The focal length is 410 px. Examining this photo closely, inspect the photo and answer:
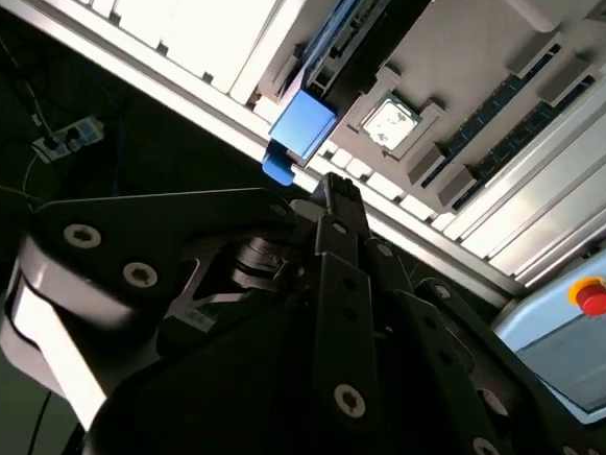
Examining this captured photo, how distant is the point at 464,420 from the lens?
2.79 inches

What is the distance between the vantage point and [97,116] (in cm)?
121.1

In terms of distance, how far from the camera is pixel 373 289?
0.112 m

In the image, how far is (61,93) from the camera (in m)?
1.176

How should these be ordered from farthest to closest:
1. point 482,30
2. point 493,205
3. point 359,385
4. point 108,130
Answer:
point 108,130 → point 493,205 → point 482,30 → point 359,385

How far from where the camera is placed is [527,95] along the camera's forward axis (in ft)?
1.054

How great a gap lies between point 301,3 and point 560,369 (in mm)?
464

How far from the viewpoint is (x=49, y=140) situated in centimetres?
124.6

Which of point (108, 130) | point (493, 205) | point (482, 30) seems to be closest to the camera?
point (482, 30)

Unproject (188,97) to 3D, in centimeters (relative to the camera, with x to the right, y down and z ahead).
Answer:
(-9.6, -10.8, 34.3)

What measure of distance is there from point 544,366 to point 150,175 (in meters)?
1.184

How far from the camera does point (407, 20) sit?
165 millimetres

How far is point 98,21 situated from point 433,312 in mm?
333

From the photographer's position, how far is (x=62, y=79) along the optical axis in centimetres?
115.7

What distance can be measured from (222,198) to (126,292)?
0.142 feet

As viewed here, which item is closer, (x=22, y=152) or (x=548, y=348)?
(x=548, y=348)

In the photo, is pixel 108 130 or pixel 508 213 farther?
pixel 108 130

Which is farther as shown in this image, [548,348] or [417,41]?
[548,348]

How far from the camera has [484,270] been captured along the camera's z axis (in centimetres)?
43.1

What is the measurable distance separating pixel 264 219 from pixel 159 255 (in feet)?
0.114

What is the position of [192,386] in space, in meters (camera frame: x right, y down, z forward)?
(-0.017, 0.025, 0.063)

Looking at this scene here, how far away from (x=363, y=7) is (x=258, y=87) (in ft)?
0.585

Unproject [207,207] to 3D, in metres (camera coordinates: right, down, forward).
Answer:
(-0.024, -0.005, 0.101)
